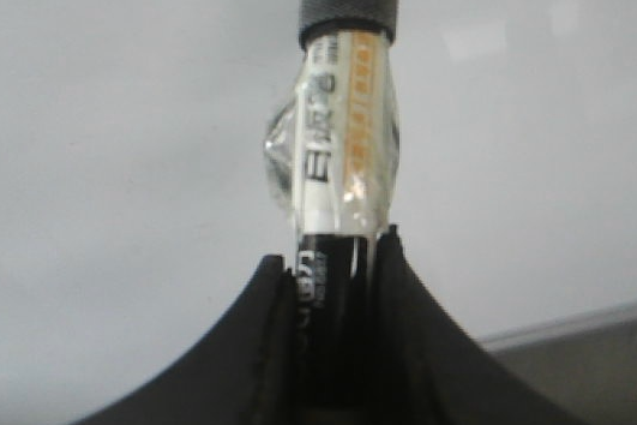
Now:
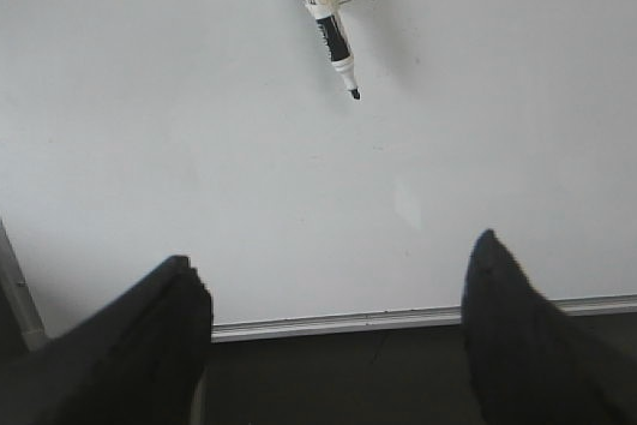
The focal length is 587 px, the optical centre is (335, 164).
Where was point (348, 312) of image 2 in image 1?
hidden
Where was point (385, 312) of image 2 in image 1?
hidden
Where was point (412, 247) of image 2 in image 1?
hidden
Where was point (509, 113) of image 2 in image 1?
[511, 112]
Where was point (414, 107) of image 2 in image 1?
hidden
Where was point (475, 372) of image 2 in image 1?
on the gripper
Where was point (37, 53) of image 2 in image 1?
out of view
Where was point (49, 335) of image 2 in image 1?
out of view
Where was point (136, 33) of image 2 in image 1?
out of view
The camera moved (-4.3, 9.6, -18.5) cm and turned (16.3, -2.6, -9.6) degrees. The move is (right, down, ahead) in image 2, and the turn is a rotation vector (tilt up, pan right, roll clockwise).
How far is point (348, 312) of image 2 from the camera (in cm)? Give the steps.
Same point in image 1: hidden, so can't triangulate
Depth by eye ≈ 50.8 cm
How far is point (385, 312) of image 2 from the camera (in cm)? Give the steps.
Same point in image 1: hidden, so can't triangulate
Depth by eye ≈ 51.3 cm
